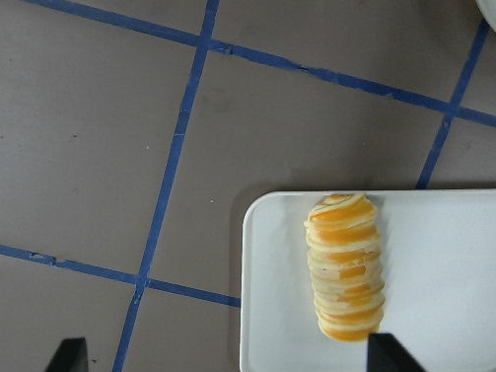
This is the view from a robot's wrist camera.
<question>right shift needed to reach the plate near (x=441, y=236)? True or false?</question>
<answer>True</answer>
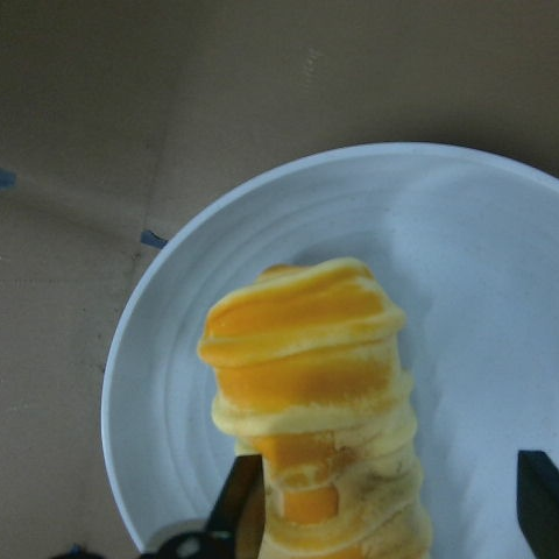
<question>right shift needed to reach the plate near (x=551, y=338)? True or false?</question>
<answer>True</answer>
